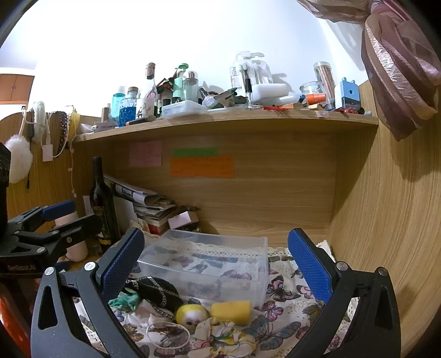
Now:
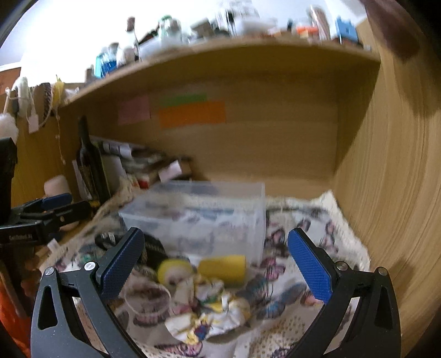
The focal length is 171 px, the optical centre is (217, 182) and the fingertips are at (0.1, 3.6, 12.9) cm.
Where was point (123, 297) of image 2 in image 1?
[144, 333]
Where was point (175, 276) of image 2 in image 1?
[192, 318]
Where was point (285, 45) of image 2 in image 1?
[296, 118]
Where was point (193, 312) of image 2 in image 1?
[210, 346]
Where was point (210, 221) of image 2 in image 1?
[217, 268]
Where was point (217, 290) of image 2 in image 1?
[229, 328]
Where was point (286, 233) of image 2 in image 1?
[284, 279]
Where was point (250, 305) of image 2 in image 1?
[255, 340]
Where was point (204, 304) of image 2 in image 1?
[219, 339]
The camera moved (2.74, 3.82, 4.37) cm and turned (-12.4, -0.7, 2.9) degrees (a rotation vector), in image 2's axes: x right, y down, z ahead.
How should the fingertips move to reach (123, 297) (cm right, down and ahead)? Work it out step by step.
Same point in image 1: (144, 333)
Lens distortion: too large to triangulate
Estimated depth ≈ 17.1 cm
Right of the camera ≈ -13.2 cm
Down from the camera ≈ 16.2 cm
Offset = (right, down, depth) − fingertips = (-13.2, 16.2, 17.1) − (0.1, 3.6, 12.9) = (-13.3, 12.6, 4.2) cm
Would closing now pinch that exact spot? no
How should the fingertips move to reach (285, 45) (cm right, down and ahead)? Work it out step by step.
Same point in image 1: (296, 118)
Lens distortion: too large to triangulate
Estimated depth ≈ 17.6 cm
Right of the camera ≈ 10.1 cm
Down from the camera ≈ -20.2 cm
Offset = (right, down, depth) − fingertips = (10.1, -20.2, 17.6) − (0.1, 3.6, 12.9) = (10.0, -23.8, 4.7) cm
Would closing now pinch that exact spot? no
